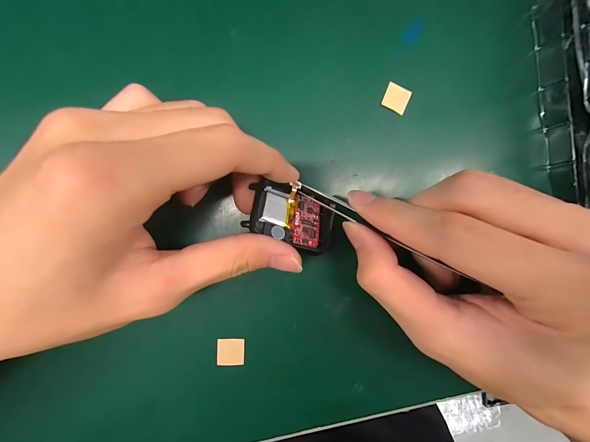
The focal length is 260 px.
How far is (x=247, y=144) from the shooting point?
0.352ft

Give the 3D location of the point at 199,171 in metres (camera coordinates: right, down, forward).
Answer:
(-0.035, -0.018, 0.094)

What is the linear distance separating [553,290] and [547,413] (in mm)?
98

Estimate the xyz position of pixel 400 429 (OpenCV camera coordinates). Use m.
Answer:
(0.134, 0.265, 0.334)

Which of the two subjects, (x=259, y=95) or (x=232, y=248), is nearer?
(x=232, y=248)

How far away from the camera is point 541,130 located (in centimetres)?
17.2

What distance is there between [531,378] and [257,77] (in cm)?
43.9

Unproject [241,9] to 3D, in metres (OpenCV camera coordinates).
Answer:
(-0.074, -0.293, 0.362)

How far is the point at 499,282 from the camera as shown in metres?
0.10

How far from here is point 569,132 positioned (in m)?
0.16

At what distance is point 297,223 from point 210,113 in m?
0.07

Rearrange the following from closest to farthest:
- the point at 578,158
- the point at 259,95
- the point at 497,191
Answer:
the point at 497,191 → the point at 578,158 → the point at 259,95

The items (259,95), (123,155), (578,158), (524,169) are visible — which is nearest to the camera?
(123,155)

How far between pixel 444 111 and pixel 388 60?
93mm

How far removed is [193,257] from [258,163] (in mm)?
49

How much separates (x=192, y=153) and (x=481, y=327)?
132 millimetres

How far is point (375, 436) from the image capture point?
12.47 inches

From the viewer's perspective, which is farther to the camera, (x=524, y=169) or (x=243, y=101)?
(x=243, y=101)

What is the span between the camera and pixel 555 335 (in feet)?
0.29

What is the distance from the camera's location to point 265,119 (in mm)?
419

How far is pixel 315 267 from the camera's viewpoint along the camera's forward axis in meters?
0.16

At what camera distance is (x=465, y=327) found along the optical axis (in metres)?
0.11

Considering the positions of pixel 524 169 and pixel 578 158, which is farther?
pixel 524 169
